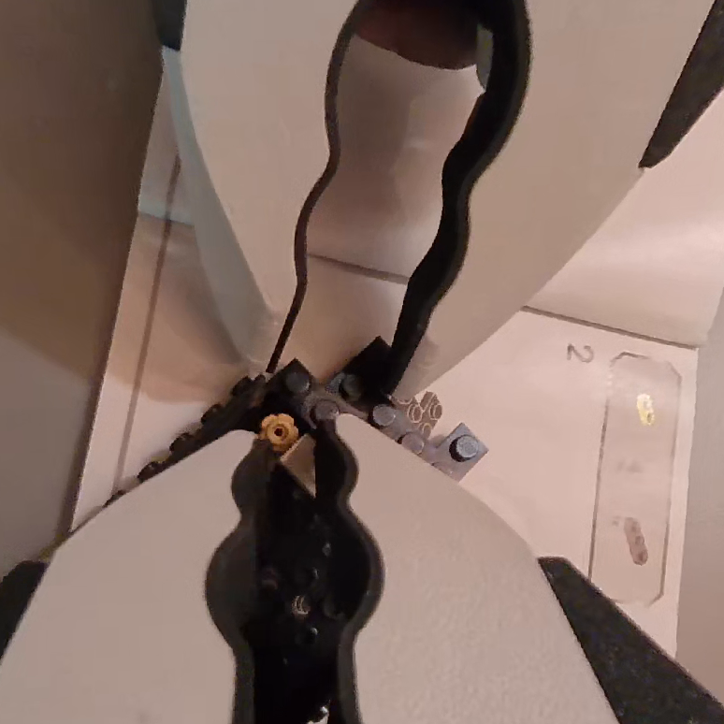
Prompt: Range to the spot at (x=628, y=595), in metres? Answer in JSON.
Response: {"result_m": 0.162}

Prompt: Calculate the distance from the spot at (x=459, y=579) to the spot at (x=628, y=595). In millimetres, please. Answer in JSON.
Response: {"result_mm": 88}

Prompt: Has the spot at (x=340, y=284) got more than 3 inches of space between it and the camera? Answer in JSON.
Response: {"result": true}

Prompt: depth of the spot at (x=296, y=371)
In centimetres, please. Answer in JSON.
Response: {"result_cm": 14.7}

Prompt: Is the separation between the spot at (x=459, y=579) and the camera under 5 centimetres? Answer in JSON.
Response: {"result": false}

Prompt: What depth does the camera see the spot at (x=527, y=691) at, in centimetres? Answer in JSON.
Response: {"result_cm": 7.4}

